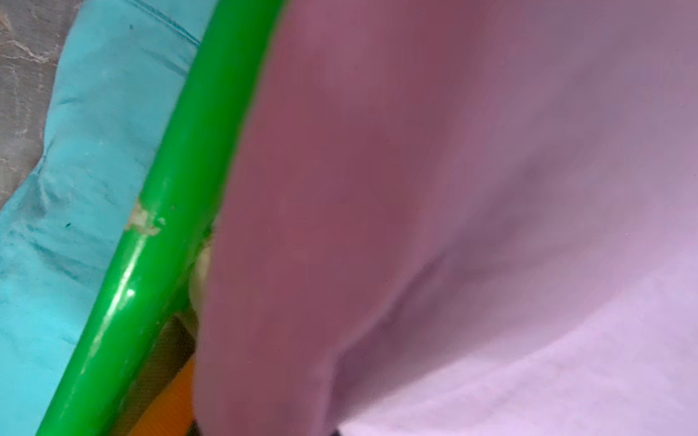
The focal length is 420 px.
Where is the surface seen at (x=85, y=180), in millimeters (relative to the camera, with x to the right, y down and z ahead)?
(-123, -16, 173)

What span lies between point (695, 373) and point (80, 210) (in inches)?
8.74

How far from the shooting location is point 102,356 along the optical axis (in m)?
0.101

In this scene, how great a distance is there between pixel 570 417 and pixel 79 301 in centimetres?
20.3

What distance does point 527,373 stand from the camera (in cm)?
12.1

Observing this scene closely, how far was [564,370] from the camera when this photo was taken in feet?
0.403

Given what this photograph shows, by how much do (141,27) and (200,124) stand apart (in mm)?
105

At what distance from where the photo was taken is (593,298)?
0.379 ft

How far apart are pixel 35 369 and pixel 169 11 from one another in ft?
0.619

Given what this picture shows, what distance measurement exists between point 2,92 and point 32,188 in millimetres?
51

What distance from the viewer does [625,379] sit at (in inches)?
4.99

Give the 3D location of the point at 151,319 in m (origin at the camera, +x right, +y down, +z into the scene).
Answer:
(-0.051, 0.024, 0.100)

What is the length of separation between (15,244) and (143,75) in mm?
104

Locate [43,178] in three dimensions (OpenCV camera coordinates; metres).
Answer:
(-0.146, -0.017, 0.174)

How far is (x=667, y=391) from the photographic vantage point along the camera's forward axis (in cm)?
13.0

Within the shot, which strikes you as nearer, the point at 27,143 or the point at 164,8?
the point at 164,8

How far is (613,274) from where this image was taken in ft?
0.374

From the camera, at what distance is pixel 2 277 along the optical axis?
7.08 inches

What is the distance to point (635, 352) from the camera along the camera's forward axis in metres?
0.125
